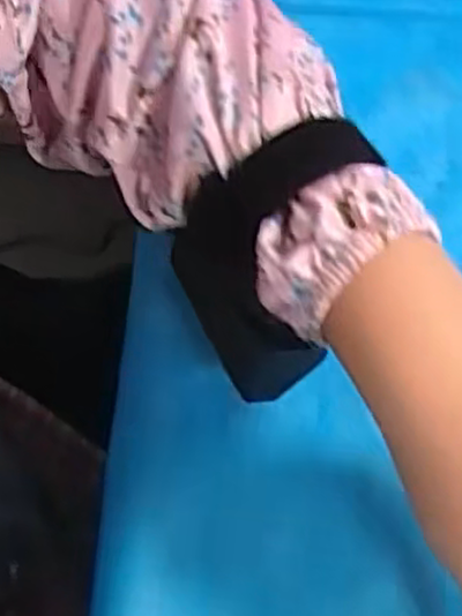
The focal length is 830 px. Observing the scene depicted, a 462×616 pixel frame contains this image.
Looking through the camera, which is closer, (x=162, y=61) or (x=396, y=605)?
(x=162, y=61)

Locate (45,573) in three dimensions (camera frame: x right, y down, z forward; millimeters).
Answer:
(-104, 150, 466)

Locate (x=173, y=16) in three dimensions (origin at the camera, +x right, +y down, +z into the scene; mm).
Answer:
(-17, -89, 255)

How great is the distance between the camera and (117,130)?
0.861 feet

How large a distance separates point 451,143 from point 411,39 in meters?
0.063

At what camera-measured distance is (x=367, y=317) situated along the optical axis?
0.768 feet

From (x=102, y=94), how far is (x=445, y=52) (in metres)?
0.215

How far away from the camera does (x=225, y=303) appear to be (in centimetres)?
29.5

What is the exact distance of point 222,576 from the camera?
0.299 metres

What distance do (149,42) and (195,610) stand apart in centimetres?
19.2

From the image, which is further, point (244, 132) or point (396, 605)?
point (396, 605)

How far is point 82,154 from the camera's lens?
0.298 meters

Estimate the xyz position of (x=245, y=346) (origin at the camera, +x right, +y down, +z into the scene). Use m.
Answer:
(0.005, 0.014, 0.299)

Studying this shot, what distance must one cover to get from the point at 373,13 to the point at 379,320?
23.6cm

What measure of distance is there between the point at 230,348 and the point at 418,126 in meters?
0.155

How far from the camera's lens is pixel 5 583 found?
402mm

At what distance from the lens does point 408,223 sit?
24.5 centimetres

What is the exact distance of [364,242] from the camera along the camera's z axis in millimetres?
236

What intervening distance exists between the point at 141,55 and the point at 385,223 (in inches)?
3.57

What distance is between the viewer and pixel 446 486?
23.6 centimetres
